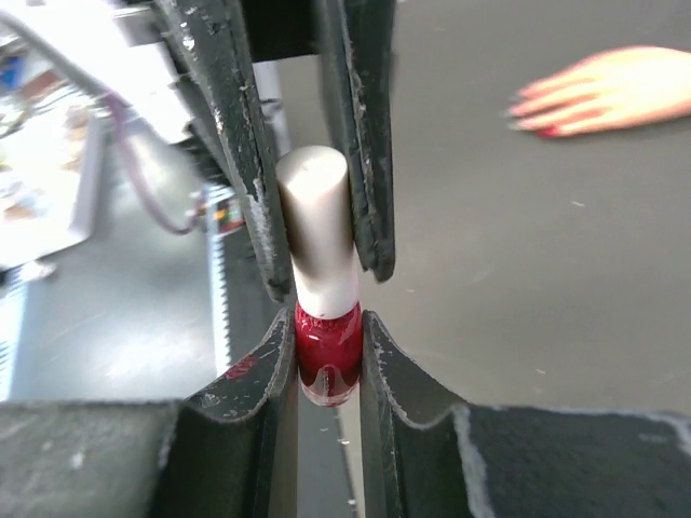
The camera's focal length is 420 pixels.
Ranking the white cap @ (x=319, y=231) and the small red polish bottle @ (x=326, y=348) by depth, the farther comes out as the small red polish bottle.
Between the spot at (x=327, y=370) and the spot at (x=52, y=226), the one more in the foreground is the spot at (x=327, y=370).
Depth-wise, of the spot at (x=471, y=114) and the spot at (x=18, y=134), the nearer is the spot at (x=471, y=114).
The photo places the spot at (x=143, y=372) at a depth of 52 cm.
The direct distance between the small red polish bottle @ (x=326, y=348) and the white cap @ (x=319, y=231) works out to 4 cm.
